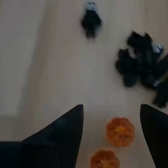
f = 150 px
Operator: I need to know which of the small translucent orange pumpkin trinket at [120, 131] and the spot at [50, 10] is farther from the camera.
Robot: the spot at [50, 10]
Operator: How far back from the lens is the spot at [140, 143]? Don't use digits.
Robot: five inches
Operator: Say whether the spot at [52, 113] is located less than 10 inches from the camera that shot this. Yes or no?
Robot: yes
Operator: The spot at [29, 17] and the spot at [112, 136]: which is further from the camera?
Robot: the spot at [29, 17]
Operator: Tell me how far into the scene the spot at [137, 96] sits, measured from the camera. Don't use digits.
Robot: five inches
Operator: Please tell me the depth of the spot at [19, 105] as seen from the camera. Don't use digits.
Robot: five inches
